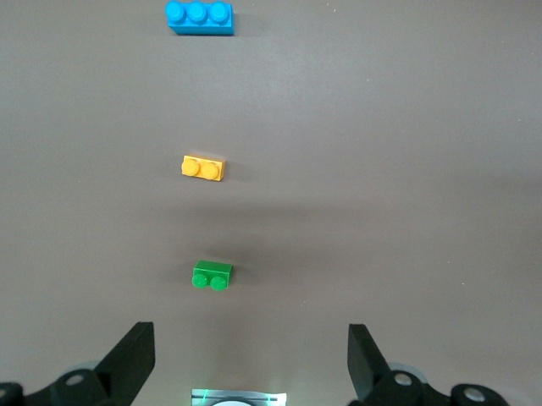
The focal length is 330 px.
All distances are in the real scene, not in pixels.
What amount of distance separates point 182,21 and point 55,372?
28.18 inches

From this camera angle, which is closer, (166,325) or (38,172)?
(38,172)

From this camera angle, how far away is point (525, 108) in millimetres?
545

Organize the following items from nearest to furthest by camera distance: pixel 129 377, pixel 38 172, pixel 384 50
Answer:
1. pixel 129 377
2. pixel 384 50
3. pixel 38 172

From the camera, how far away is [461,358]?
2.163 ft

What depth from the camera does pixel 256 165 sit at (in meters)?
0.569

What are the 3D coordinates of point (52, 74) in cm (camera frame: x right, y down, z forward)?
(-36.2, -21.7, 53.4)

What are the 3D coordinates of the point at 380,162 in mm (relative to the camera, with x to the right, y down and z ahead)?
(185, -76, 567)

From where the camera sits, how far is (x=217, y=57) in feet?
1.733

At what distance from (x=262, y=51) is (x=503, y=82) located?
0.399m

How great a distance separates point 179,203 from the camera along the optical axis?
23.01 inches

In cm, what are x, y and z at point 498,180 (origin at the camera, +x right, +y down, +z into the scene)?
(39.6, -4.6, 57.3)

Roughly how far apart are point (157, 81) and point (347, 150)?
336mm

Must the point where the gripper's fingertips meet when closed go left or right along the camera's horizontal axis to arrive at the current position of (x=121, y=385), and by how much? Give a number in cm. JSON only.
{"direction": "left", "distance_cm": 4.6}

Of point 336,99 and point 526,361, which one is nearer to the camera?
point 336,99

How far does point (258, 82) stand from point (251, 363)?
21.19 inches

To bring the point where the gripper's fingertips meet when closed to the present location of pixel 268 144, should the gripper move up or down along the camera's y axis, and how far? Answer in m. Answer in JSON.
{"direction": "up", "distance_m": 0.169}

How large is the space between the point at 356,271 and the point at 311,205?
15.5cm

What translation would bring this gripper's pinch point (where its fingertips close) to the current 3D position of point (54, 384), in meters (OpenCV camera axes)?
(-0.059, -0.006, -0.061)

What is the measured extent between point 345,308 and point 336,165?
0.278m

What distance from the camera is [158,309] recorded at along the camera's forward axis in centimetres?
63.4

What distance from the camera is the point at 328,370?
667mm

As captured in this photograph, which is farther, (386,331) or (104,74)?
(386,331)

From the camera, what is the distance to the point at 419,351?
0.656 m

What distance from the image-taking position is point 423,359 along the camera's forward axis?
66.1 centimetres

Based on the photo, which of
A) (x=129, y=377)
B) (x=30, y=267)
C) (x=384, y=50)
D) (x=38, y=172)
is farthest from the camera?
(x=30, y=267)

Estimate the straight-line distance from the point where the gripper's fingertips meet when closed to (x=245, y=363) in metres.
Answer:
0.564
